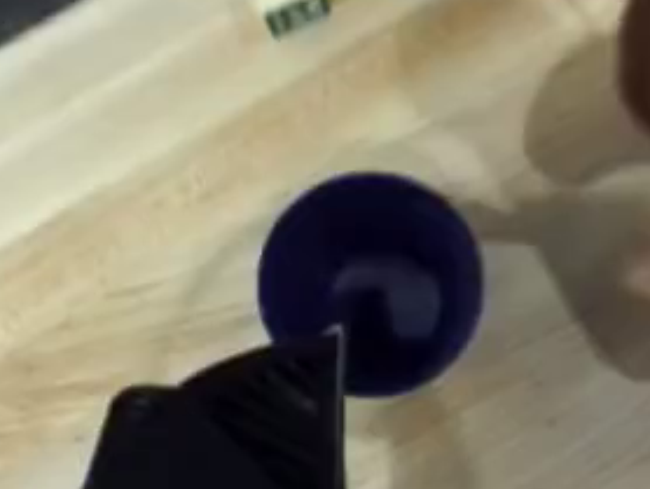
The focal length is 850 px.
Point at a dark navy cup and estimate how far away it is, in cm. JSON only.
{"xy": [370, 288], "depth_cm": 35.4}
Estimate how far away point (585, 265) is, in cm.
37.6
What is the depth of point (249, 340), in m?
0.386
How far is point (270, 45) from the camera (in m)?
0.398
